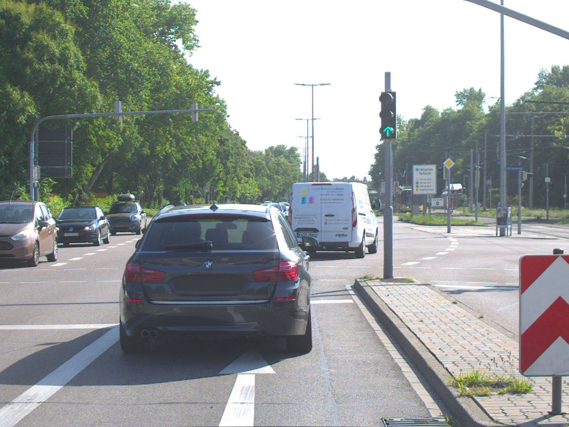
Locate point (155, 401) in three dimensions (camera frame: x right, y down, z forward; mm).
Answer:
(-972, 1406, 9154)

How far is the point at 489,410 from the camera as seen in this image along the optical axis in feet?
26.7

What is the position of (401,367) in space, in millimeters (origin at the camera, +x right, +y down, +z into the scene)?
(1060, 1383, 11065)

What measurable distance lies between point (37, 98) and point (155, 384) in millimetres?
45049

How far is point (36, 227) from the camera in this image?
2888 cm

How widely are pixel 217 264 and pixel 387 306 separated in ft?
18.4

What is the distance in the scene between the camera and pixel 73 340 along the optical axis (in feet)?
43.6

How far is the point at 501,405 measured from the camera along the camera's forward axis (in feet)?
26.9

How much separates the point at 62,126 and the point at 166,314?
168 ft

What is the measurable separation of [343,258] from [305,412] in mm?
21821

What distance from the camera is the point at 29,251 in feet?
93.8

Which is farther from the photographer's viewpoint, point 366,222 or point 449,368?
point 366,222

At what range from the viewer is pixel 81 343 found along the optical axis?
1301cm

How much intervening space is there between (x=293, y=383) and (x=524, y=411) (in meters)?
2.51

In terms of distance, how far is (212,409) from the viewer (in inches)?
350

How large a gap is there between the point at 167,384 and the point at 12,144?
149 ft

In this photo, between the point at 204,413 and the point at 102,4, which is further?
the point at 102,4

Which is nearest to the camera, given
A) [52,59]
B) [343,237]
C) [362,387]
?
[362,387]

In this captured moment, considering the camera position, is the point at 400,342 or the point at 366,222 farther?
the point at 366,222

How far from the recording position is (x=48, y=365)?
11.3 meters

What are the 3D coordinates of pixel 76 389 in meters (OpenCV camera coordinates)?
(-1.67, 1.40, 9.77)

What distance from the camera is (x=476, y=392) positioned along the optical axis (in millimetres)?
8694

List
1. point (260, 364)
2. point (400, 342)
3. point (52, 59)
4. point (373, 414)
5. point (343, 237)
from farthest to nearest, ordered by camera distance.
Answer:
point (52, 59), point (343, 237), point (400, 342), point (260, 364), point (373, 414)
